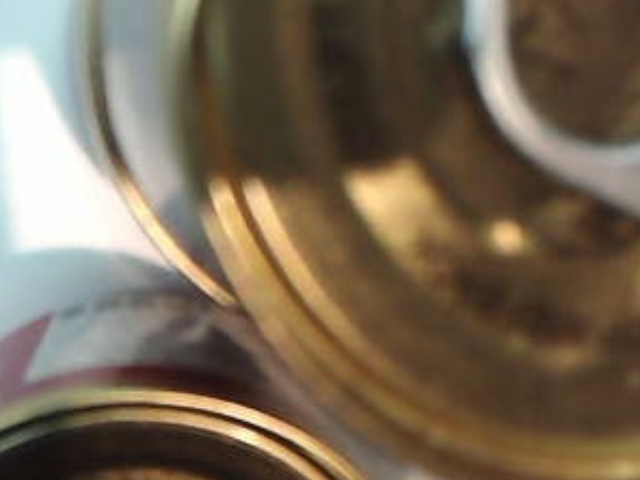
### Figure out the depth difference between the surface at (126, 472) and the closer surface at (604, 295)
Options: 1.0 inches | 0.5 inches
1.0 inches

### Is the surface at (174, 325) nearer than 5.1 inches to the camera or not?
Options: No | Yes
Yes

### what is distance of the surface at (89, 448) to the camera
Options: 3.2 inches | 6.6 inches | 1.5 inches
3.2 inches

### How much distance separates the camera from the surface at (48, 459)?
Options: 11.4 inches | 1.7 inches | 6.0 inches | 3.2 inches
3.2 inches

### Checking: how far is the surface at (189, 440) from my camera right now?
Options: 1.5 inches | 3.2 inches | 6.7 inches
3.2 inches

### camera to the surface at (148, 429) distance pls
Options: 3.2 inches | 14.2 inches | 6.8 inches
3.2 inches

